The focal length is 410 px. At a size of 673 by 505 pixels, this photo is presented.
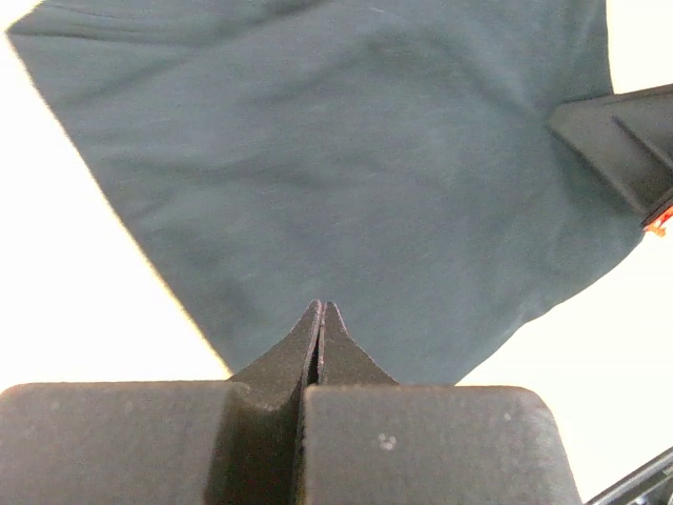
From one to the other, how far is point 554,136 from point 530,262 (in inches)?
3.25

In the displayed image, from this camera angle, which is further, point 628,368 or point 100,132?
point 628,368

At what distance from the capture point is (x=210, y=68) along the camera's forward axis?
181 mm

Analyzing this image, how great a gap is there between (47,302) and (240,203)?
0.10 m

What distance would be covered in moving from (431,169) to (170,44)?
0.14 metres

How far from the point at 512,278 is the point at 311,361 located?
22.1 cm

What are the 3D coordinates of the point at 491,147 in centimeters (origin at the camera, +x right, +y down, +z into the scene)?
(9.0, -6.5, 24.3)

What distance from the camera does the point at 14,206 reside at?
0.556 ft

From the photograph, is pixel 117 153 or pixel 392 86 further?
pixel 392 86

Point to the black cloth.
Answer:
[347,158]

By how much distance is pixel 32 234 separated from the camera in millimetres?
174

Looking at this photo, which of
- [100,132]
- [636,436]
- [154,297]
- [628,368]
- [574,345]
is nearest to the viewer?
[100,132]

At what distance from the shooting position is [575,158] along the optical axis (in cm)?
26.7

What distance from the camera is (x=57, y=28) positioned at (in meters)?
0.16

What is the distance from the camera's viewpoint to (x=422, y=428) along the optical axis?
0.103 ft

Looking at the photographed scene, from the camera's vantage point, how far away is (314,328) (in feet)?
0.37

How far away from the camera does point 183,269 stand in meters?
0.20

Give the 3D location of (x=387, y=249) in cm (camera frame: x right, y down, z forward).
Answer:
(2.8, -0.4, 23.7)
